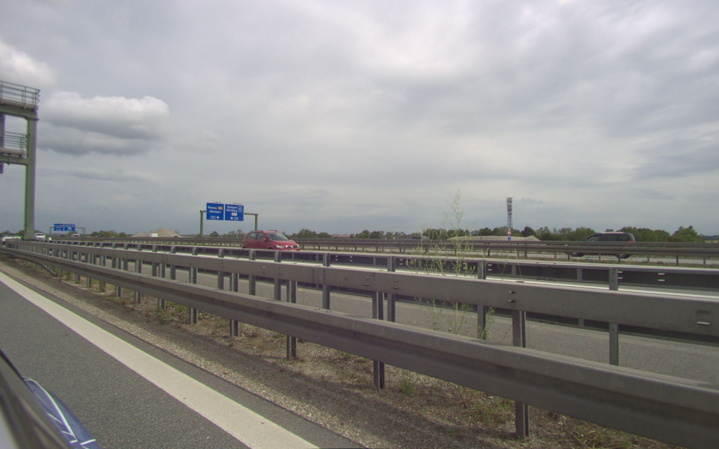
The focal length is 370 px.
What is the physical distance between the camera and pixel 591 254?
19.3 m

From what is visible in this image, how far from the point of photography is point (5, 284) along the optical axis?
10.8 m

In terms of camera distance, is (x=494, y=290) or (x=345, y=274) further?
(x=345, y=274)

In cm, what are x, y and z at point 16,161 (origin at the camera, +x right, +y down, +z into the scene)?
(-2040, -361, 2259)

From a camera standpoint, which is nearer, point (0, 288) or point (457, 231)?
point (457, 231)

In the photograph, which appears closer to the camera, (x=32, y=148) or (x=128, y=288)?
(x=128, y=288)

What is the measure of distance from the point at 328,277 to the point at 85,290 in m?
6.65

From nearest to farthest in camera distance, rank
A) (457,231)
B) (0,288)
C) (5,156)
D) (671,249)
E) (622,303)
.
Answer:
1. (457,231)
2. (622,303)
3. (0,288)
4. (671,249)
5. (5,156)

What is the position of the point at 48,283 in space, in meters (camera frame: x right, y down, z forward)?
(-9.26, 1.77, 11.31)

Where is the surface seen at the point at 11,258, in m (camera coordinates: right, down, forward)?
(-19.77, 1.96, 21.56)

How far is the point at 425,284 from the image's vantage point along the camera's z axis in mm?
10510

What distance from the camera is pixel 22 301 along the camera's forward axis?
8.02 meters

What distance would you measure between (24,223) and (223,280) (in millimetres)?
20043

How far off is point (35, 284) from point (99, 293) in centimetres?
358

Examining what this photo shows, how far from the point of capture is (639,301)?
25.0 feet

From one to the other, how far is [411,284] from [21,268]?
56.0 feet

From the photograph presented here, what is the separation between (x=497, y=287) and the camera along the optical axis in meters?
9.79

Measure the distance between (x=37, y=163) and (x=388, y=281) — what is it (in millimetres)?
24895

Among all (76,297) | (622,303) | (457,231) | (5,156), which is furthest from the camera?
(5,156)

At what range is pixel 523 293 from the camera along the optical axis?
9.01m

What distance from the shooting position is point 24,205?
75.8ft

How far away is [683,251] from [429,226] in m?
16.6

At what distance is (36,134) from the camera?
23.2m
